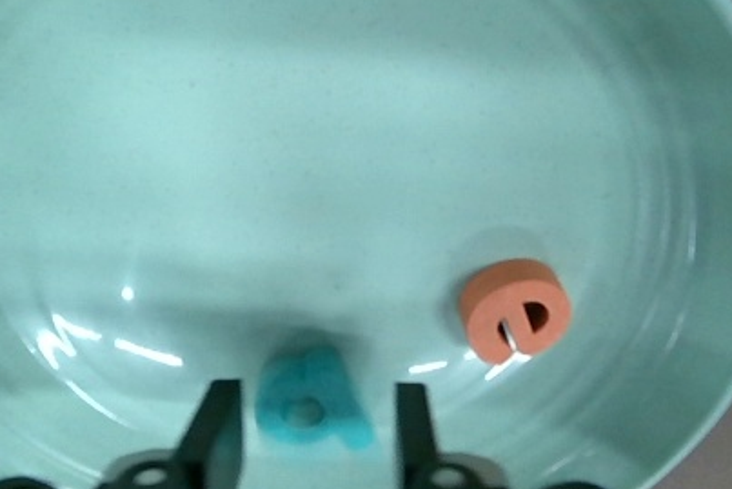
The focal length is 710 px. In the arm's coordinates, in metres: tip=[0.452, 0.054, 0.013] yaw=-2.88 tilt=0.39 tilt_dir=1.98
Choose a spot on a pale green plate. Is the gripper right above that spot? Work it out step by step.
Pale green plate: at (187, 88)
Where the gripper would land: (321, 410)
Error right in the picture ≈ -0.022 m
Error up in the picture ≈ 0.080 m
Picture right, in the arm's axes = (cos(yaw), sin(yaw)) = (cos(-2.88), sin(-2.88)) = (-0.966, -0.259)
Picture up, in the arm's axes = (-sin(yaw), cos(yaw)) = (0.259, -0.966)
Move = error right * picture right + error up * picture up = -0.022 * (-0.966, -0.259) + 0.080 * (0.259, -0.966) = (0.042, -0.072) m
Target = tip + move = (0.452, 0.054) + (0.042, -0.072) = (0.494, -0.018) m
Length of the move = sqrt(0.042^2 + (-0.072)^2) = 0.083 m
Lined up (within 0.02 m)? 0.083 >= 0.02, so no
